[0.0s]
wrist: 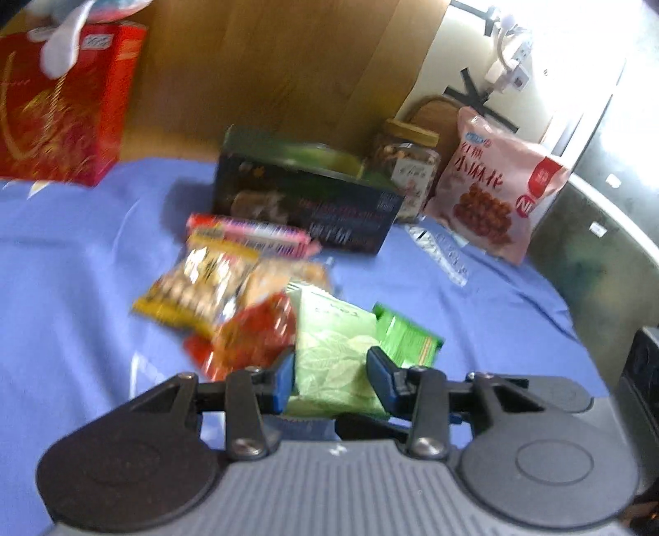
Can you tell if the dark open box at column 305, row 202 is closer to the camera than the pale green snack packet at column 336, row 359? Nope
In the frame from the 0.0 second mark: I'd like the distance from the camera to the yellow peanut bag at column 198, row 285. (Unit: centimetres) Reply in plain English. Depth: 20.2 cm.
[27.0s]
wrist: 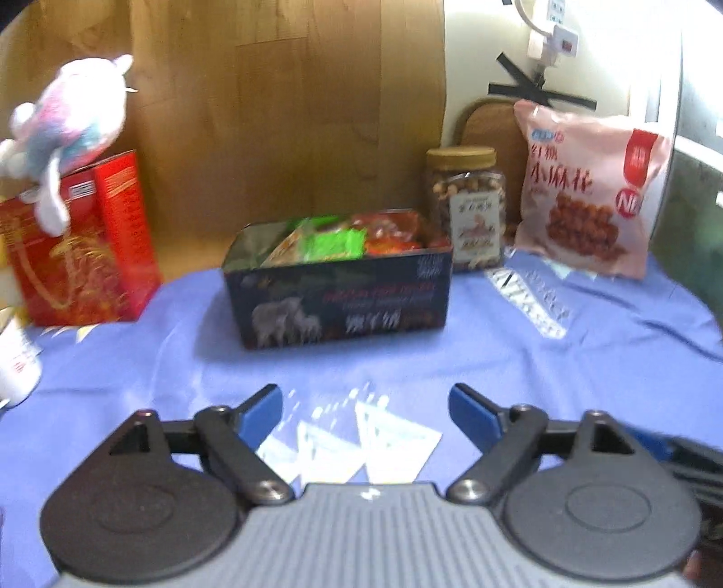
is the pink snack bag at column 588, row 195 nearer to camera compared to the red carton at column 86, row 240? Nope
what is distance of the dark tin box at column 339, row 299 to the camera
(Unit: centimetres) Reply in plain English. Maybe 29.3 cm.
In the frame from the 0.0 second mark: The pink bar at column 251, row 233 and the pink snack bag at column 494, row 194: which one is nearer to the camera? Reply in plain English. Should be the pink bar.
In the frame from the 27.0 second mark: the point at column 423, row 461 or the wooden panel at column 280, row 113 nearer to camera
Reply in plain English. The nearer one is the point at column 423, row 461.
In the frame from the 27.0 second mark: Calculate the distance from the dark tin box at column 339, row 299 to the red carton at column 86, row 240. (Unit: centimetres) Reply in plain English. I'd say 30.7 cm.
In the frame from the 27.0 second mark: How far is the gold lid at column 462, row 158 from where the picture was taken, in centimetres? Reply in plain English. About 35.7 cm.
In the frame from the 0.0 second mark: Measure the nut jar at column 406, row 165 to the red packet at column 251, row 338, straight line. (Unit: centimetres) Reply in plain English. Somewhere around 34.9 cm.
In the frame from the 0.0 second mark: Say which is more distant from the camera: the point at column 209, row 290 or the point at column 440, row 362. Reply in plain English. Farther: the point at column 440, row 362
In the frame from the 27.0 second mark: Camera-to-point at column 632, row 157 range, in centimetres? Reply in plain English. Around 31.5 cm.
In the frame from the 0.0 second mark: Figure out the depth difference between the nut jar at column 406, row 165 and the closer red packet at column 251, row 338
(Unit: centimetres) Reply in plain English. About 22.7 cm further away.
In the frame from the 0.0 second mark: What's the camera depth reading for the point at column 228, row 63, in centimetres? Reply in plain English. Estimated at 32.7 cm.
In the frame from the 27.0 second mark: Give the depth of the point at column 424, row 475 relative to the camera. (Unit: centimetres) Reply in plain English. 20.4 cm from the camera.
